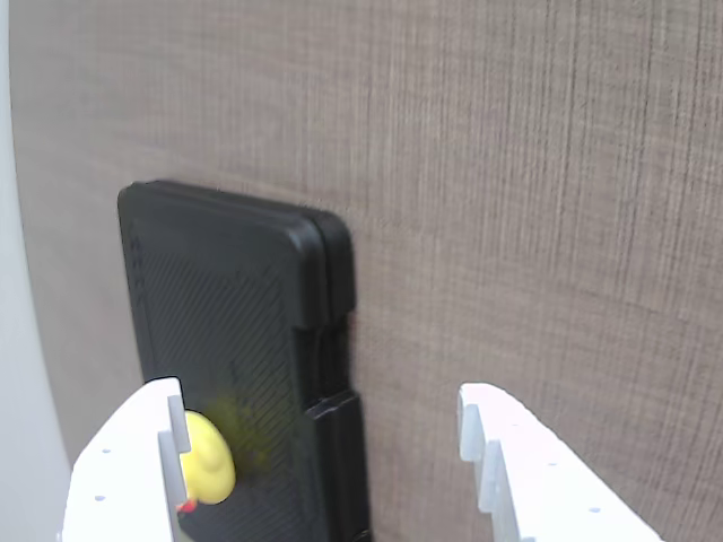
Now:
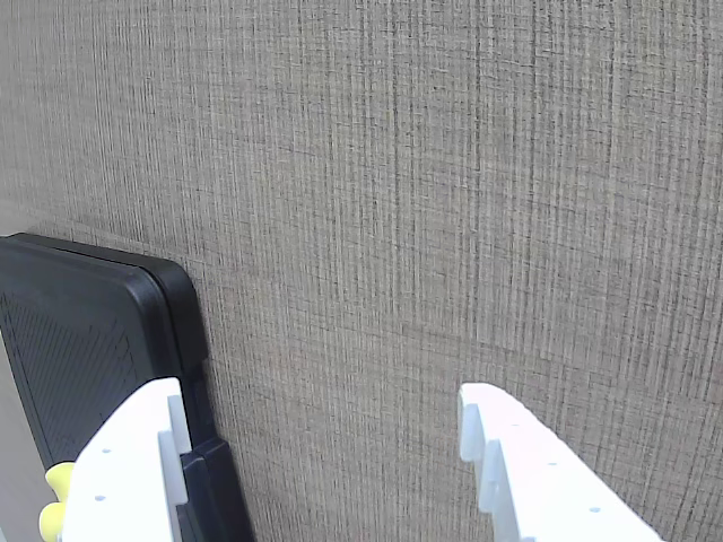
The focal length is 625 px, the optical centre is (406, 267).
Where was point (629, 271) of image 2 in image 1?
out of view
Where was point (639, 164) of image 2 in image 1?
out of view
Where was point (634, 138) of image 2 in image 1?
out of view
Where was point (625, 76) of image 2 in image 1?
out of view
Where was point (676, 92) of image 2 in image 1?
out of view
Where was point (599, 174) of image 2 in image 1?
out of view
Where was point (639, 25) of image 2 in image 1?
out of view
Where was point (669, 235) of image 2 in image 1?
out of view
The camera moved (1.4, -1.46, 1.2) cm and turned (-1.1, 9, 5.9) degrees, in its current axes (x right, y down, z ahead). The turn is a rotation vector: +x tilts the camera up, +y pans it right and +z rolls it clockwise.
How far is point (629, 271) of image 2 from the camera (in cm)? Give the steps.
Same point in image 1: out of view, so can't triangulate
Estimated depth ≈ 10.7 cm
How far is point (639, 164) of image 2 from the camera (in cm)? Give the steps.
Same point in image 1: out of view, so can't triangulate
Estimated depth ≈ 10.0 cm
